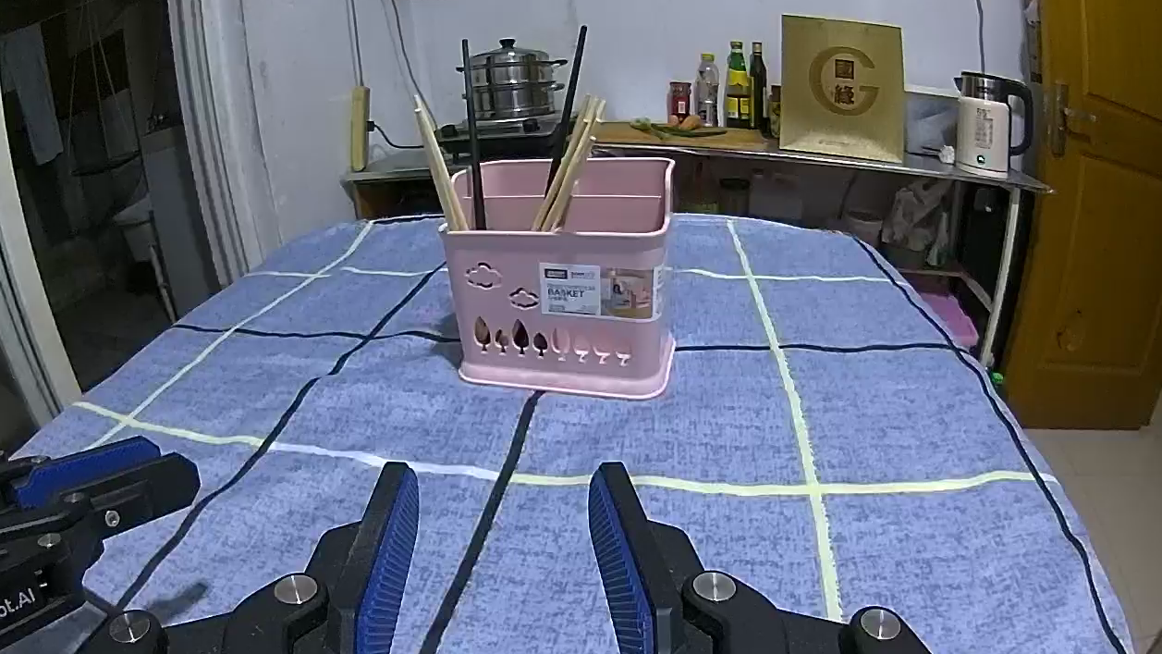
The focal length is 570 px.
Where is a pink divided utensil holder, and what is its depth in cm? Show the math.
Location: (561, 311)
Edge pixels: (451, 280), (663, 277)
Span in pixels = sqrt((663 - 451)^2 + (280 - 277)^2) = 212 px
Actual span ≈ 13.8 cm
Distance from the camera = focal length * actual span / span in pixels = 570 * 13.8 / 212 = 37.1 cm
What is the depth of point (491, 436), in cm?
33.6
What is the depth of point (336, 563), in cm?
8.4
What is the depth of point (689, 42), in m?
1.443
